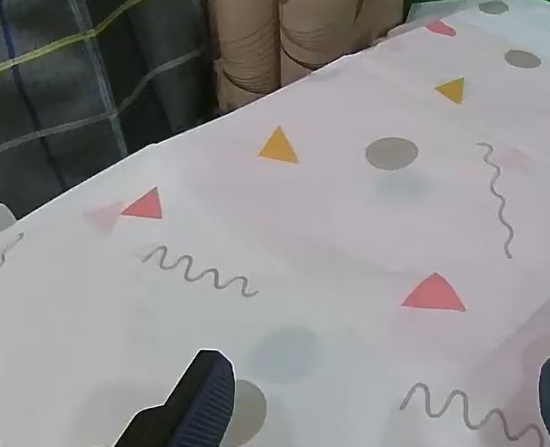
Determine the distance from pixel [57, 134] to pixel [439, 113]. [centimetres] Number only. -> 50.7
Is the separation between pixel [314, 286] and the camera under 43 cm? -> Yes
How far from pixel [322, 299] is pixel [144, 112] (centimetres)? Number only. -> 54.0
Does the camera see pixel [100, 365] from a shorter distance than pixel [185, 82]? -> Yes
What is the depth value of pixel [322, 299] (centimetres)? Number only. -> 23.5
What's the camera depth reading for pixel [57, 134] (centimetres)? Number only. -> 63.3
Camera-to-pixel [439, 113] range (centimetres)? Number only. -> 32.8
